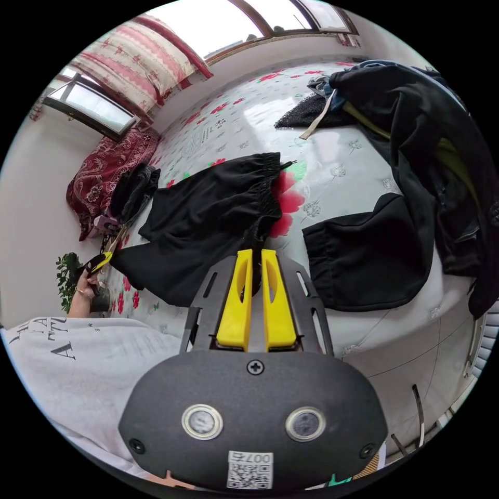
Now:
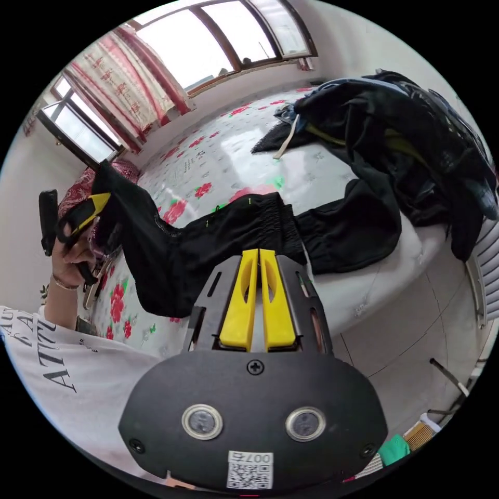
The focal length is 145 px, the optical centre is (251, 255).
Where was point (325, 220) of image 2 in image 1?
[341, 238]
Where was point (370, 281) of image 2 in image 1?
[371, 326]
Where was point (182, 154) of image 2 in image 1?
[202, 121]
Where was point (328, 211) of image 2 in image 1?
[349, 226]
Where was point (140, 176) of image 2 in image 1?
[160, 142]
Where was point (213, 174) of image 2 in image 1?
[229, 148]
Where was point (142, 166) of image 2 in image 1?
[163, 131]
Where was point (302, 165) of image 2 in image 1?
[333, 152]
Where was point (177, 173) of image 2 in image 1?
[194, 142]
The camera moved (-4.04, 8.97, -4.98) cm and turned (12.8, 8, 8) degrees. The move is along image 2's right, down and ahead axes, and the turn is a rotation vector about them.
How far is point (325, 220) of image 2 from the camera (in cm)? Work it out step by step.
In image 1: (341, 238)
Lens distortion: too large to triangulate
Depth by eye ~ 32.4 cm
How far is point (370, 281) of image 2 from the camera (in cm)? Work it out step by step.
In image 1: (371, 326)
Lens distortion: too large to triangulate
Depth by eye ~ 24.7 cm
